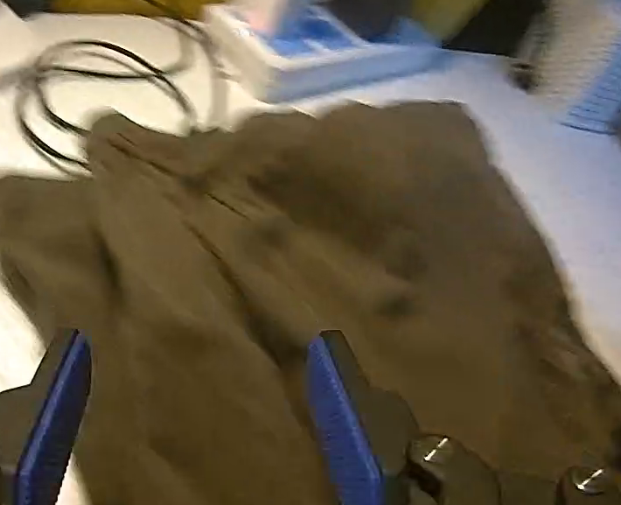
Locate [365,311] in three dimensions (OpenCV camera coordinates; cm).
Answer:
(2.2, 2.3, 21.3)

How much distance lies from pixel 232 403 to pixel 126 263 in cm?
5.8

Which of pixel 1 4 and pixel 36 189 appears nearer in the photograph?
pixel 36 189

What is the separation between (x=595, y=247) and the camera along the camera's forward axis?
14.11 inches

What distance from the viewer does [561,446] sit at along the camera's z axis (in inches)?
8.59

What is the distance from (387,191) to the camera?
25.0cm

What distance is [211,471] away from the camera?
0.485ft

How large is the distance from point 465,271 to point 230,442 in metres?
0.149

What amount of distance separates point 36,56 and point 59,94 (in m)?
0.028

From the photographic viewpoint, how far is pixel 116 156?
19.8 centimetres

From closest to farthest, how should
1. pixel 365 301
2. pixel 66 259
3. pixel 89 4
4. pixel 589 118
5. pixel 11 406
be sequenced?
pixel 11 406 → pixel 66 259 → pixel 365 301 → pixel 89 4 → pixel 589 118

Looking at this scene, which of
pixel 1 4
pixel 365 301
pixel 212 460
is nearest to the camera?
pixel 212 460

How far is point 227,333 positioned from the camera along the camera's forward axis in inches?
6.89

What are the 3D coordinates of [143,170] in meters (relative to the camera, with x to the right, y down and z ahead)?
(-0.064, -0.032, 0.197)

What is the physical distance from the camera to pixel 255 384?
0.557ft

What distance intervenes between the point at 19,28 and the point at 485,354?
0.293 m

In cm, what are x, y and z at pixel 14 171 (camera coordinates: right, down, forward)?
(-11.6, -3.1, 18.6)

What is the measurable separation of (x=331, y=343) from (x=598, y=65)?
0.435 m

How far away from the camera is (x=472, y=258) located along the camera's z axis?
26.4 cm

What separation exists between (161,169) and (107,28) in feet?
0.511

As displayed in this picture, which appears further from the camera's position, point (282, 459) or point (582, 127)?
point (582, 127)

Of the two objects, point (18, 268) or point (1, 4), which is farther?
point (1, 4)

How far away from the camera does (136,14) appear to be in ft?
1.037
